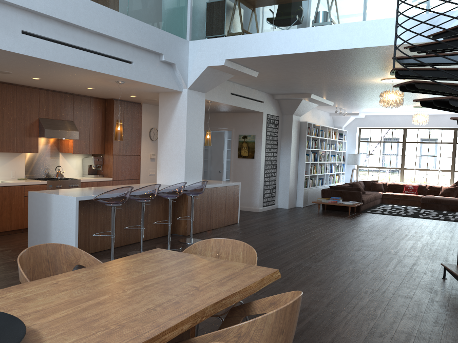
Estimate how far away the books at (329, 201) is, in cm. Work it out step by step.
Edges: (319, 200), (337, 201)
Physical size ≈ 48.3 cm
Size in the image = √((337 - 319)² + (201 - 200)²) = 18 px
Focal length ≈ 460 px
Distance = focal length · physical size / size in the image = 460 · 48.3 / 18 = 1234.3 cm
